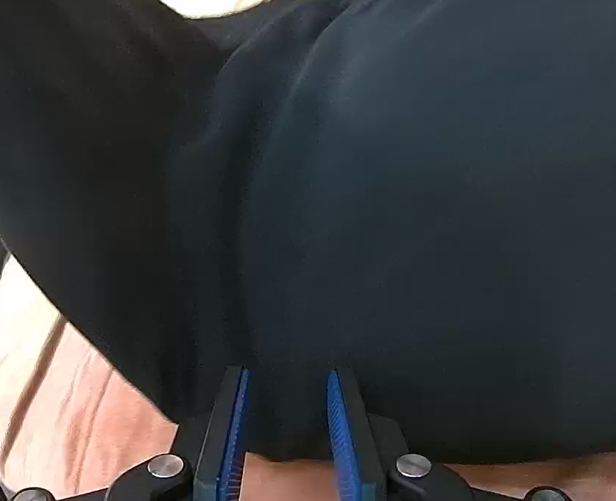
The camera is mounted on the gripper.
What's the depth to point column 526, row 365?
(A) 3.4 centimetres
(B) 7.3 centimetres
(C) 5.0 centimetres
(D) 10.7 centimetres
D
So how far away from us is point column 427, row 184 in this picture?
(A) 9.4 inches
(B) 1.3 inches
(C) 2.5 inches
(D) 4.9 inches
D
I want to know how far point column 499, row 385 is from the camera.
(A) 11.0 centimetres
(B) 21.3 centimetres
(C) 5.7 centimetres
A
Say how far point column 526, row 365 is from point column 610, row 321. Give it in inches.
1.0 inches
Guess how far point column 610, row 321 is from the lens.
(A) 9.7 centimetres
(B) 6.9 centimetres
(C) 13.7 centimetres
A
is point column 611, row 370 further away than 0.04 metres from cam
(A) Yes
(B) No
A
